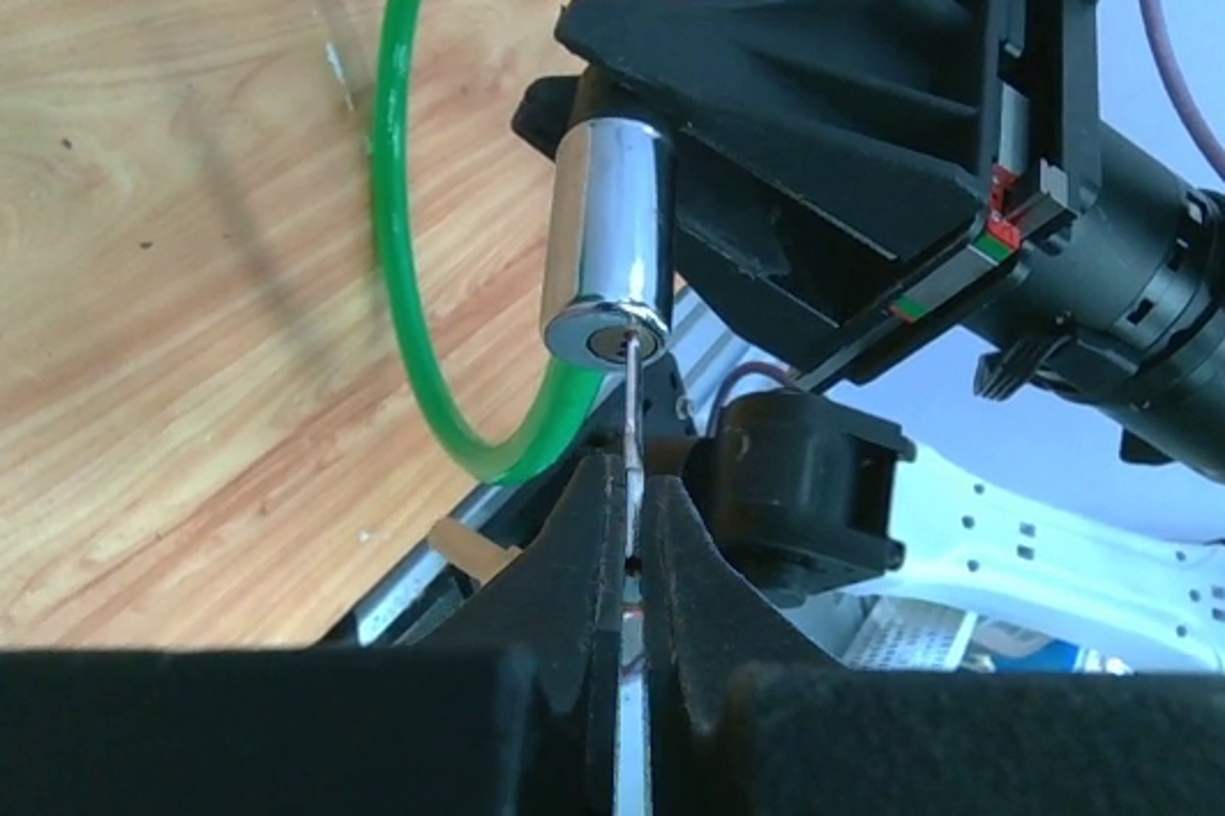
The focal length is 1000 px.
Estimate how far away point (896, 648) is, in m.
0.743
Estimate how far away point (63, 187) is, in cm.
27.9
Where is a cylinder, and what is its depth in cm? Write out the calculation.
Position in the image: (610, 238)
Edge pixels: (549, 237), (669, 248)
Apparent size = sqrt((669 - 549)**2 + (248 - 237)**2) = 121 px
True size ~ 2.0 cm
Depth = focal length * true size / apparent size = 1000 * 2.0 / 121 = 16.5 cm
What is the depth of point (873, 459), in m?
0.412
